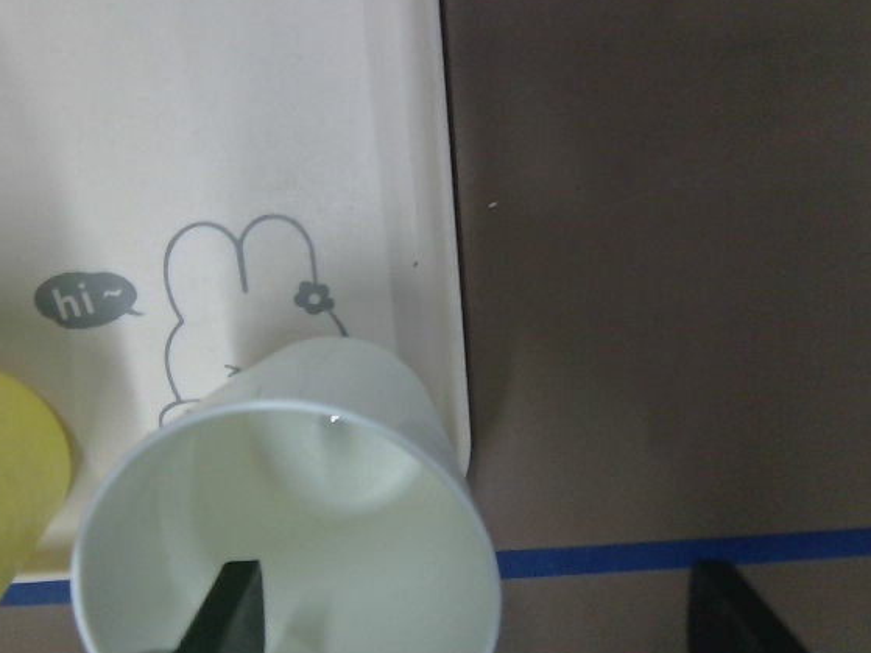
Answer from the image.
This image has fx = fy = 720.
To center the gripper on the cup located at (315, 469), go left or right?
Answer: Left
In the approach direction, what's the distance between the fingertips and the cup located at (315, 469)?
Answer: 54 millimetres
